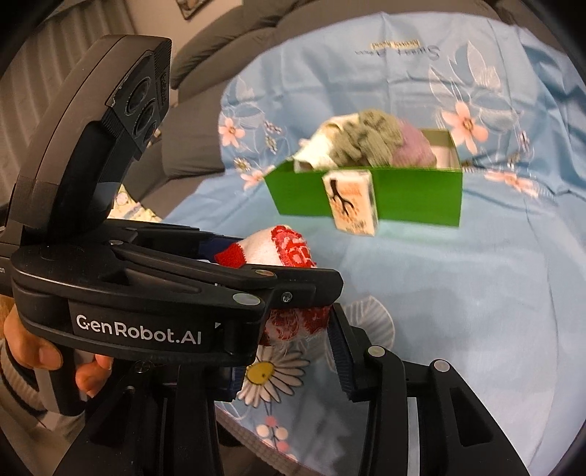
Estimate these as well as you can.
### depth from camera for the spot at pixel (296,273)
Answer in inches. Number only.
3.7

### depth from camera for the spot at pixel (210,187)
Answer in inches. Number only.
22.4

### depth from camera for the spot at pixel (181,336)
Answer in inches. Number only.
1.9

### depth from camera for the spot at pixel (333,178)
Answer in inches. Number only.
9.3

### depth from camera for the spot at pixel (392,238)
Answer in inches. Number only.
9.4

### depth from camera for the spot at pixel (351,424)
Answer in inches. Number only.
4.6

